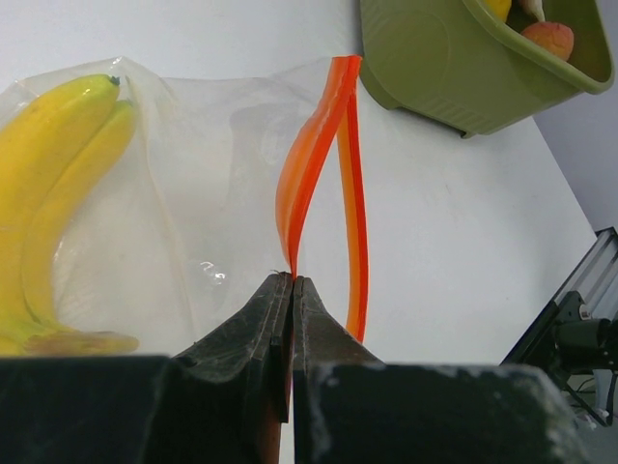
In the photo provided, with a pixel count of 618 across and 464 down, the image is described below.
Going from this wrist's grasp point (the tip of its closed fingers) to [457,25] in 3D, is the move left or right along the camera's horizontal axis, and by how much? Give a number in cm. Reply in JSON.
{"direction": "right", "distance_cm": 14.3}

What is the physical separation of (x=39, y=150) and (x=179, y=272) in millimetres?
129

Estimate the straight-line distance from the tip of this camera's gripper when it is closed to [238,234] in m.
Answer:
0.224

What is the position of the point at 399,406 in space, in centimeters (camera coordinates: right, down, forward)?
(0.7, 1.3, 3.2)

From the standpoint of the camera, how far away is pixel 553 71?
1.376 ft

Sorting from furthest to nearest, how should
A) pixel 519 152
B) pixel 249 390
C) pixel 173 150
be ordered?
1. pixel 519 152
2. pixel 173 150
3. pixel 249 390

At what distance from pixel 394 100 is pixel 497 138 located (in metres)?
0.234

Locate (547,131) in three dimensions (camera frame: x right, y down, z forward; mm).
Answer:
(435, -182, 760)

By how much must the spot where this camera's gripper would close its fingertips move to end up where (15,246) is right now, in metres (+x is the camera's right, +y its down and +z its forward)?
(-0.170, -0.009, 0.099)

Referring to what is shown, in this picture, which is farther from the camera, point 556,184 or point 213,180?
point 556,184

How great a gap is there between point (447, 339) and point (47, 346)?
0.386 meters

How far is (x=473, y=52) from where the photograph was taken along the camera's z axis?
1.329ft

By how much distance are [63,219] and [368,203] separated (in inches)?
11.57

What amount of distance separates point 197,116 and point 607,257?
0.724 meters

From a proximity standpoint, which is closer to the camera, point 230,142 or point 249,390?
point 249,390

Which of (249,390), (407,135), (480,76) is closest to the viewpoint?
(249,390)

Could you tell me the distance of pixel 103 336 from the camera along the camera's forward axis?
0.287 metres

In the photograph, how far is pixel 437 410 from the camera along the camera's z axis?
31 mm

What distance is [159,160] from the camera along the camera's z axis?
347 mm

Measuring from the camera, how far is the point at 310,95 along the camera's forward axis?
45.0 cm

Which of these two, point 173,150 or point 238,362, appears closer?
point 238,362

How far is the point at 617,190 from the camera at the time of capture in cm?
72.7

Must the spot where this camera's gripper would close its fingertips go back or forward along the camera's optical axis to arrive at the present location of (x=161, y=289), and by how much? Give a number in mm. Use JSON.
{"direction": "forward", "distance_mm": 172}

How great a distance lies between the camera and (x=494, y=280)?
1.782ft

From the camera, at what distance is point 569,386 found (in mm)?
553

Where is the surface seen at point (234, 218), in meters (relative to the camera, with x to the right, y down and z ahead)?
(-0.066, -0.011, 0.367)

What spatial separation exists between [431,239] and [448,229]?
0.119ft
